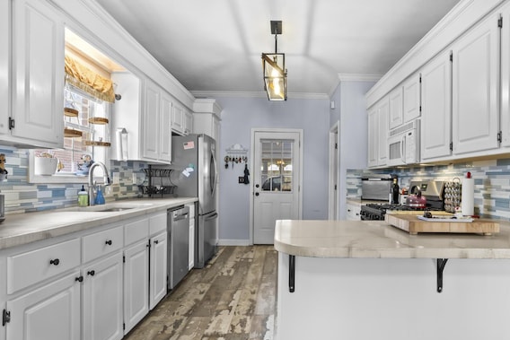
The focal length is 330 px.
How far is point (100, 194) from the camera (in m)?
2.838
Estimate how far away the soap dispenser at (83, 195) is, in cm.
261.3
